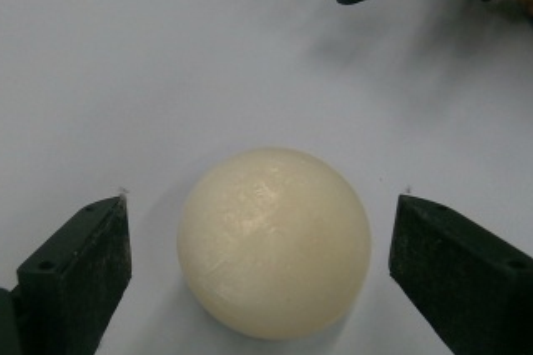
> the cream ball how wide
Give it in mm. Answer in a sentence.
I'd estimate 61 millimeters.
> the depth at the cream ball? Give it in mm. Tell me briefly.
112 millimeters.
